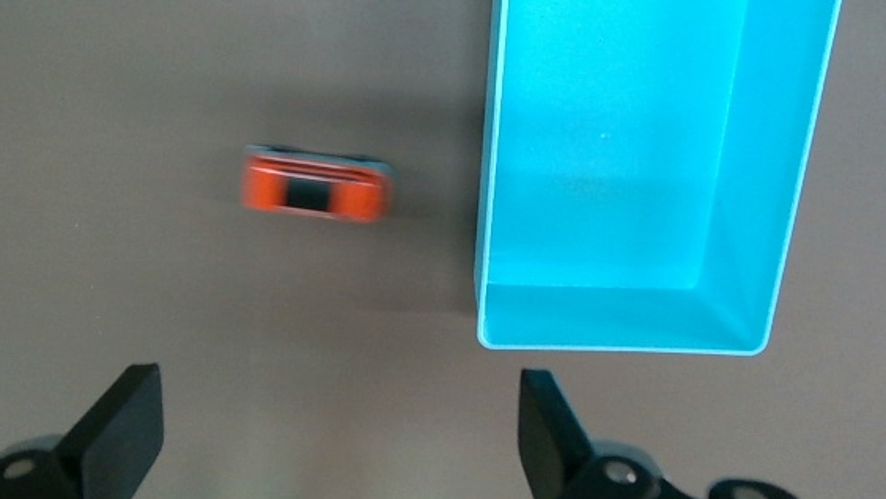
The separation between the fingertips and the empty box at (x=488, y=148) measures 35.4 cm.
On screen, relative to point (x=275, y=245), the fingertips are lower.
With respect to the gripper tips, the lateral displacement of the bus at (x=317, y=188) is 4.6 cm to the left.
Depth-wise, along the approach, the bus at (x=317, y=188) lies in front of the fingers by 36.9 cm.
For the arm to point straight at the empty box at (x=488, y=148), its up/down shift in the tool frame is 3.2 cm up.
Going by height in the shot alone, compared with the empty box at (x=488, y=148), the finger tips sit lower.
